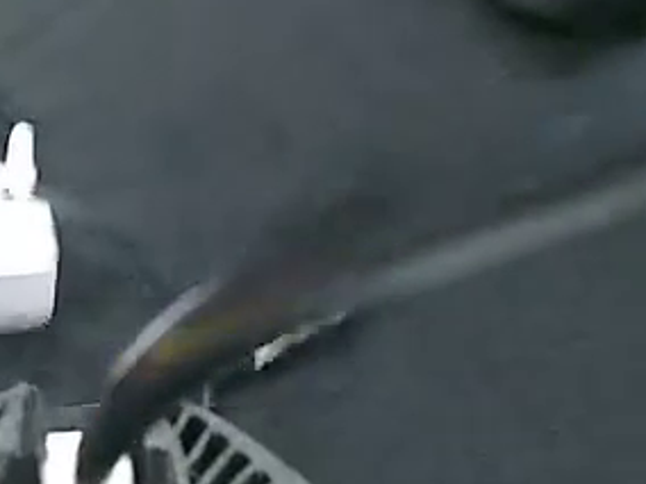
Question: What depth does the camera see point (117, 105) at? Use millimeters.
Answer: 358

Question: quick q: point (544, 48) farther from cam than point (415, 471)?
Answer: Yes

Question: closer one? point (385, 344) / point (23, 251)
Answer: point (23, 251)

